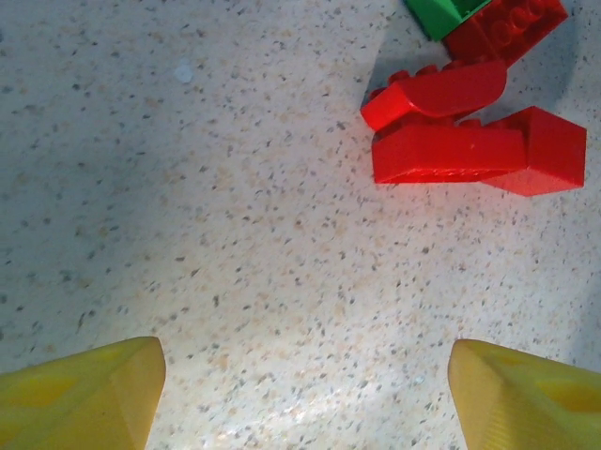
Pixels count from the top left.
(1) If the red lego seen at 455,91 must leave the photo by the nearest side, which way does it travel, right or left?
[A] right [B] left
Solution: A
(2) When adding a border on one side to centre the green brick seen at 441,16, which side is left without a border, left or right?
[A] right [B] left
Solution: B
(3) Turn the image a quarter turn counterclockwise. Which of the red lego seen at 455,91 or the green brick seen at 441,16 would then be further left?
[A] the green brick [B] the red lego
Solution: A
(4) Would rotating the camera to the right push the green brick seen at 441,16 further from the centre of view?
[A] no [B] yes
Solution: A
